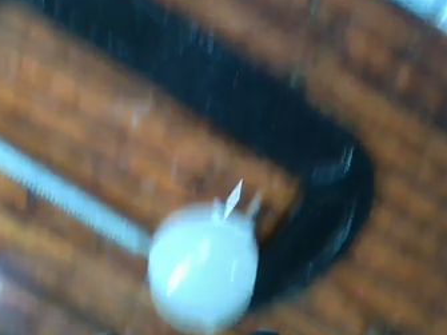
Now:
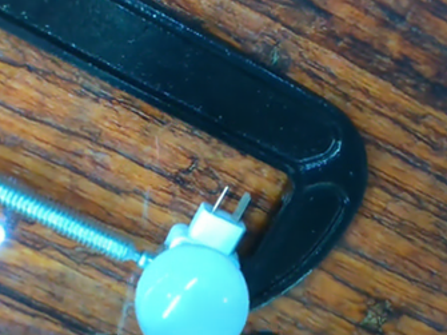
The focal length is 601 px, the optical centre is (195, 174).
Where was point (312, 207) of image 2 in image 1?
[320, 218]
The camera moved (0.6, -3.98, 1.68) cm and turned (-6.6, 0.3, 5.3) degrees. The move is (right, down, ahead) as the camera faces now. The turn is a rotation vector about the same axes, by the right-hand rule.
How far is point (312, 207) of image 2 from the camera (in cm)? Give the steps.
In image 1: (320, 218)
Lens distortion: small
Corrected for the turn = (320, 218) rotated by (6.6, -0.3, -5.3) degrees = (317, 137)
Disparity in y = 137 - 207 = -70 px
Pixels from centre = 137 - 174 = -37 px
Depth = (focal length × move down - pixels from centre × move ahead) / disparity = (601 × (-3.98) - (-37) × 1.68) / (-70) = (-2391.98 - (-62.16)) / (-70) = -2329.82 / (-70) = 33.3 cm
